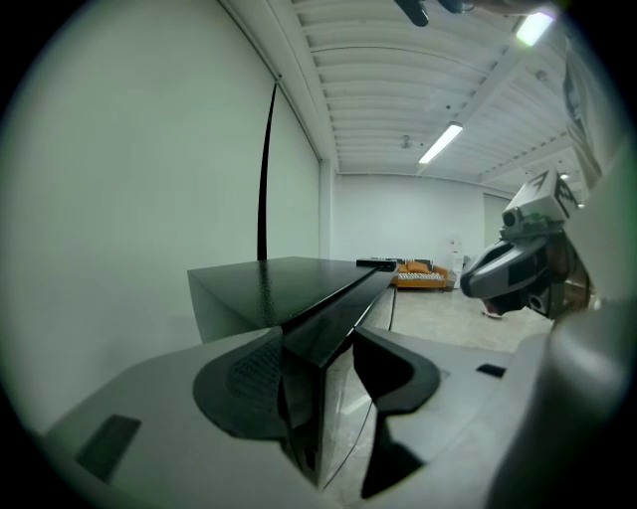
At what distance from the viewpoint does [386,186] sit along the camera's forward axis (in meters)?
3.397

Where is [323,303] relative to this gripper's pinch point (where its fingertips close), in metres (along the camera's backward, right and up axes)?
(-0.038, -0.002, 0.005)

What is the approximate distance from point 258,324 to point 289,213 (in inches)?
56.12

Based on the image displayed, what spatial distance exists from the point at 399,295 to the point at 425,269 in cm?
100.9

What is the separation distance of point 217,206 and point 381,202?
367.9cm

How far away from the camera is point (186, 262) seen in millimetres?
494

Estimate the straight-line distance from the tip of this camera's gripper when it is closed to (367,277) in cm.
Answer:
13.6

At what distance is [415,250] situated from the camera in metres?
3.423

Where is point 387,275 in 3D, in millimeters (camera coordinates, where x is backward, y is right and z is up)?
(-236, 116, -34)

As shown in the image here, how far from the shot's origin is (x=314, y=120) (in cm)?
153.2

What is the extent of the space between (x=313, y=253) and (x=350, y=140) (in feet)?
7.285

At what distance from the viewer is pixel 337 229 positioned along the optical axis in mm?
3750

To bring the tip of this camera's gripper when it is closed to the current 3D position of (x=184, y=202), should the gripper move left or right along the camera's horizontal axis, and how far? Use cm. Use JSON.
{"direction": "left", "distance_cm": 53.3}

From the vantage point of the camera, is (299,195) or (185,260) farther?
(299,195)

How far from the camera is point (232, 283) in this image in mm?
220

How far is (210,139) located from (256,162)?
0.398 m

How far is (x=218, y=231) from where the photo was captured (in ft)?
2.154

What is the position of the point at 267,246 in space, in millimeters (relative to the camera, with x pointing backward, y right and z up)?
(-1070, -370, 71)

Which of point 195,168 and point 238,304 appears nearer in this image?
point 238,304

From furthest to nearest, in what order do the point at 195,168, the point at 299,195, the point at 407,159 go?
the point at 407,159, the point at 299,195, the point at 195,168

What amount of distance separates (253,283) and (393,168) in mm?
4165

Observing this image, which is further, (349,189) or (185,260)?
(349,189)

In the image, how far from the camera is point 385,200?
3443mm

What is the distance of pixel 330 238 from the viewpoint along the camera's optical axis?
2.759 metres

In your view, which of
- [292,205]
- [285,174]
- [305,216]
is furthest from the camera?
[305,216]

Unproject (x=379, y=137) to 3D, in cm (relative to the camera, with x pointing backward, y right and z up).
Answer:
(-218.3, 110.9, 212.4)

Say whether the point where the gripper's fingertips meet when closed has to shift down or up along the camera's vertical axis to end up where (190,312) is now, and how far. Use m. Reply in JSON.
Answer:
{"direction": "down", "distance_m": 0.187}
